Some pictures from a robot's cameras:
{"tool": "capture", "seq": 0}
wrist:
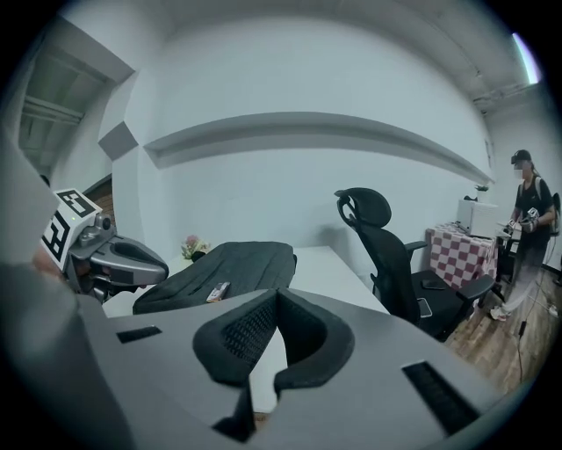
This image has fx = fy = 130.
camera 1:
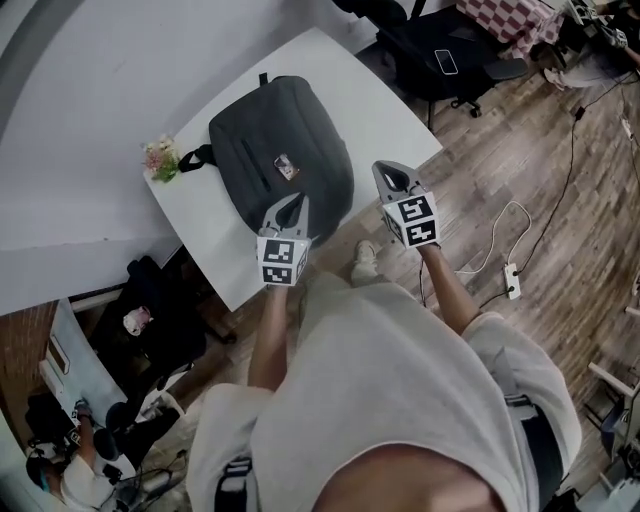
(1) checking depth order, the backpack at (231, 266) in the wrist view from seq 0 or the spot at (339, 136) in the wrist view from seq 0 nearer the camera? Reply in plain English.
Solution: the backpack at (231, 266) in the wrist view from seq 0
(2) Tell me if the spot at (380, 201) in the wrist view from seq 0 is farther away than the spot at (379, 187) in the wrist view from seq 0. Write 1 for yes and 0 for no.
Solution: 0
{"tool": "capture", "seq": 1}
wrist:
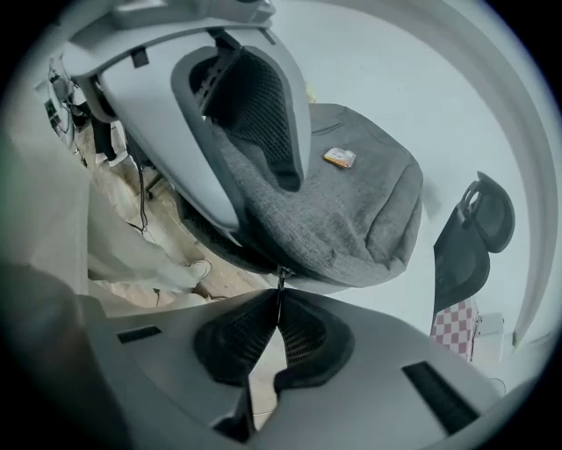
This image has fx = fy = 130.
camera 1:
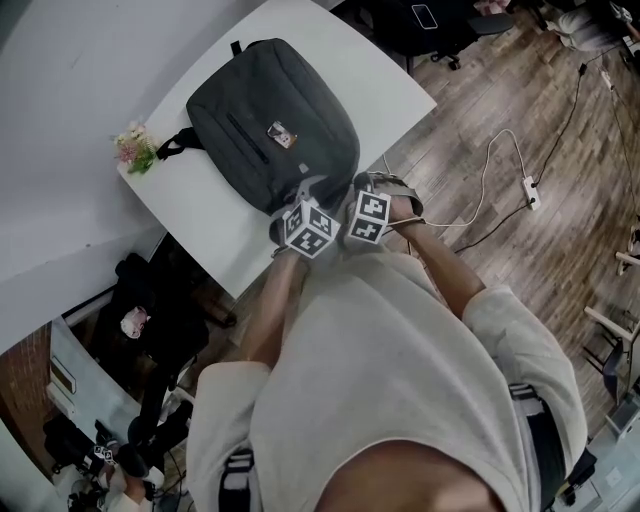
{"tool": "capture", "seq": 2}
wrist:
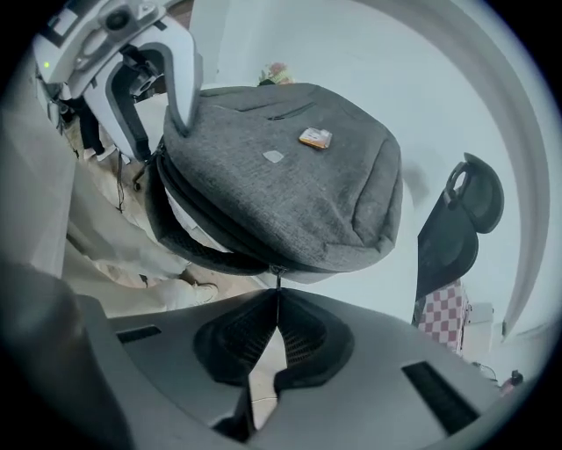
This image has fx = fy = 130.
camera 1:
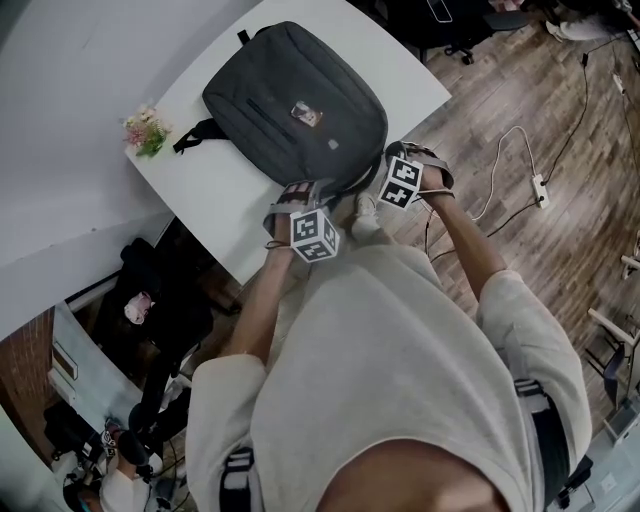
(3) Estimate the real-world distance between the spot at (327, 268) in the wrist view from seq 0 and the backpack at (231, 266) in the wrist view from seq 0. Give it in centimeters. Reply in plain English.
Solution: The distance is about 33.5 cm.
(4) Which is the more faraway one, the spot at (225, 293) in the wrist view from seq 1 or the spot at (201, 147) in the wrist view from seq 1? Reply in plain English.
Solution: The spot at (225, 293) in the wrist view from seq 1 is deeper.
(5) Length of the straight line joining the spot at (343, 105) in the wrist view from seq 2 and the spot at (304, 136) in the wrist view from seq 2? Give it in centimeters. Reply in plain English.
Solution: Somewhere around 22.2 cm.
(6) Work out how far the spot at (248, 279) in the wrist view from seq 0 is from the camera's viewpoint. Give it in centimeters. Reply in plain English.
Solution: Depth: 31.5 cm.
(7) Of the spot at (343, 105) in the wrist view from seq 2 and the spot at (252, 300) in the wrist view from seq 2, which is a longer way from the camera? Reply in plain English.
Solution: The spot at (343, 105) in the wrist view from seq 2 is the farther one.
